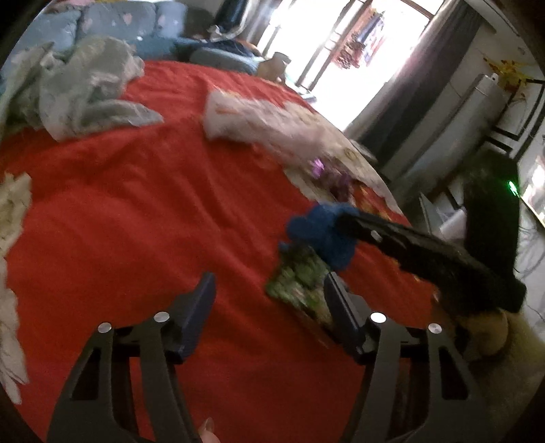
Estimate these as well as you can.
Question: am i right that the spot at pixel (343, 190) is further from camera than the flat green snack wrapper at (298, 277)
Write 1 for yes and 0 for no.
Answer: 1

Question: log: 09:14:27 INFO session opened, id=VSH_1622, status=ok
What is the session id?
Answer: The session id is VSH_1622.

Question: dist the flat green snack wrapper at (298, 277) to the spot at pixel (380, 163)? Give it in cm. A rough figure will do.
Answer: Around 222 cm, point to point.

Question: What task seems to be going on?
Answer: Robot grippers seem to be handling small items on a cloth-covered table.

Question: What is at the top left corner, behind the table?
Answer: It is a blue sofa.

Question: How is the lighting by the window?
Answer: Very bright and overexposed.

